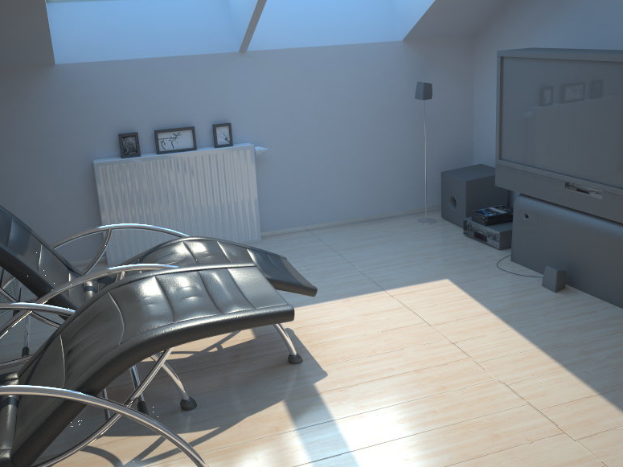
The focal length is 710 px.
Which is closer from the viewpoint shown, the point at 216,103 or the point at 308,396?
the point at 308,396

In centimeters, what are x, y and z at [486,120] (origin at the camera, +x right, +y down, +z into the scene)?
(151, -97, 607)

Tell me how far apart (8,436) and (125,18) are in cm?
355

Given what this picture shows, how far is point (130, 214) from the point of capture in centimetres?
536

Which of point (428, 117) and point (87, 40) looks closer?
point (87, 40)

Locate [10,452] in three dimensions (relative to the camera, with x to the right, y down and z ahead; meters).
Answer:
(-1.02, 0.74, 2.46)

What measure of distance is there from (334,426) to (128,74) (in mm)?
3220

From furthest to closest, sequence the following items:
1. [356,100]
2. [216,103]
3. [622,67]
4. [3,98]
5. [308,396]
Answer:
[356,100] → [216,103] → [3,98] → [622,67] → [308,396]

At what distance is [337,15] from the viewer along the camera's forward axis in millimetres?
5753

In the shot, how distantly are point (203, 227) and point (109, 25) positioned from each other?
1649 mm

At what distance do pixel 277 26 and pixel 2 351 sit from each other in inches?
123

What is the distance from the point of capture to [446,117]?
20.3ft

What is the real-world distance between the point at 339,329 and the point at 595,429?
1535 mm

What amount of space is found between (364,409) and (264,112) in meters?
3.00

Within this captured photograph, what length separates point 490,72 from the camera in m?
5.91

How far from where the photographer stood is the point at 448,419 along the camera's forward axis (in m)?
3.15

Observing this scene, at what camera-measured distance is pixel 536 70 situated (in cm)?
453

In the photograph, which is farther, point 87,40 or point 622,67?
point 87,40

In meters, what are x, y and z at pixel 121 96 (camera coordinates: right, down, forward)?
(-1.39, -1.00, 5.24)

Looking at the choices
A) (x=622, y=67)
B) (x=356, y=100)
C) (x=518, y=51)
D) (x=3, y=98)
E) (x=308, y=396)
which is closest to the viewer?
(x=308, y=396)

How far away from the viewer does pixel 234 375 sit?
365 centimetres

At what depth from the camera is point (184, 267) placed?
312 centimetres

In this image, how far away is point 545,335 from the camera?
388 centimetres
